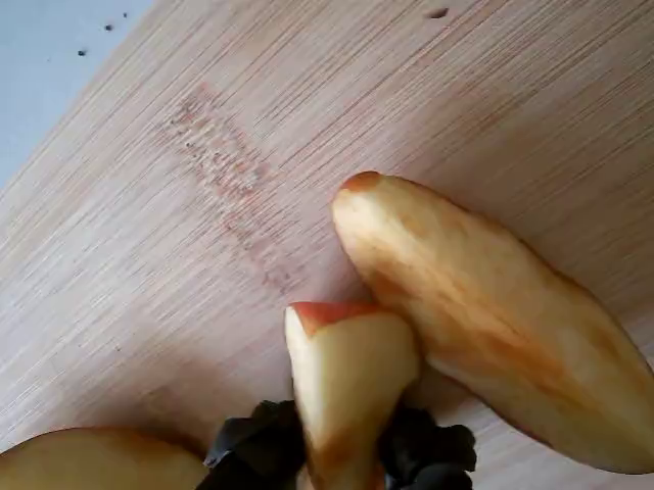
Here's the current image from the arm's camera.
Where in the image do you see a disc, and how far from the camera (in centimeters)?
Not visible
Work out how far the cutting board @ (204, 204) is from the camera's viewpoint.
11.6 centimeters
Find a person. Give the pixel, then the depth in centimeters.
Not in this picture
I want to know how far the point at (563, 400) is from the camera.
7.6 centimeters
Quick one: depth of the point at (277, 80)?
10.2 centimeters
